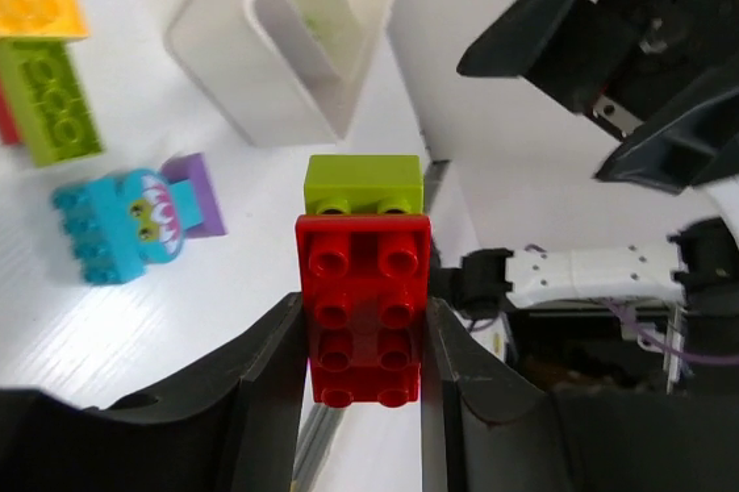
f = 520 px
Prompt: How wide does the lime green brick at (33, 70) measure? Reply in plain English.
Response: For the lime green brick at (33, 70), the width is 36 millimetres.

Prompt: What is the direct line distance between the lime green brick at (33, 70) and the yellow lego at (1, 4)? Reply in plain English.
Response: Between the lime green brick at (33, 70) and the yellow lego at (1, 4), the distance is 31 millimetres.

